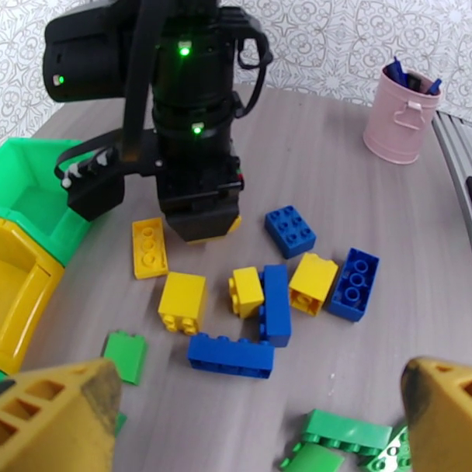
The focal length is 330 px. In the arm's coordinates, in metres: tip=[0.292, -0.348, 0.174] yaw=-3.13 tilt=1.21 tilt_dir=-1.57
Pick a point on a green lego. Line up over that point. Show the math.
Green lego: at (334, 432)
Going straight down, the gripper lands at: (250, 430)
Gap right in the picture ≈ 0.058 m
Gap up in the picture ≈ -0.008 m
Picture right, in the arm's axes = (cos(yaw), sin(yaw)) = (cos(-3.13), sin(-3.13)) = (-1.000, -0.012)
Picture up, in the arm's axes = (-sin(yaw), cos(yaw)) = (0.012, -1.000)
Move = gap right × picture right + gap up × picture up = 0.058 × (-1.000, -0.012) + (-0.008) × (0.012, -1.000) = (-0.058, 0.007) m
Target = tip + move = (0.292, -0.348) + (-0.058, 0.007) = (0.234, -0.341) m
Length of the move = √((-0.058)² + 0.007²) = 0.058 m
Lined up to begin with (within 0.02 m)? 0.058 ≥ 0.02, so no
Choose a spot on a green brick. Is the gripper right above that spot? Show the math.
Green brick: at (311, 458)
Going straight down, the gripper lands at: (250, 430)
Gap right in the picture ≈ 0.042 m
Gap up in the picture ≈ -0.026 m
Picture right, in the arm's axes = (cos(yaw), sin(yaw)) = (cos(-3.13), sin(-3.13)) = (-1.000, -0.012)
Picture up, in the arm's axes = (-sin(yaw), cos(yaw)) = (0.012, -1.000)
Move = gap right × picture right + gap up × picture up = 0.042 × (-1.000, -0.012) + (-0.026) × (0.012, -1.000) = (-0.042, 0.025) m
Target = tip + move = (0.292, -0.348) + (-0.042, 0.025) = (0.250, -0.323) m
Length of the move = √((-0.042)² + 0.025²) = 0.049 m
Lined up (within 0.02 m)? 0.049 ≥ 0.02, so no
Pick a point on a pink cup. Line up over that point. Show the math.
Pink cup: at (401, 112)
Going straight down, the gripper lands at: (250, 430)
Gap right in the picture ≈ 0.189 m
Gap up in the picture ≈ 0.324 m
Picture right, in the arm's axes = (cos(yaw), sin(yaw)) = (cos(-3.13), sin(-3.13)) = (-1.000, -0.012)
Picture up, in the arm's axes = (-sin(yaw), cos(yaw)) = (0.012, -1.000)
Move = gap right × picture right + gap up × picture up = 0.189 × (-1.000, -0.012) + 0.324 × (0.012, -1.000) = (-0.185, -0.326) m
Target = tip + move = (0.292, -0.348) + (-0.185, -0.326) = (0.107, -0.674) m
Length of the move = √((-0.185)² + (-0.326)²) = 0.375 m
Lined up to begin with (within 0.02 m)? 0.375 ≥ 0.02, so no
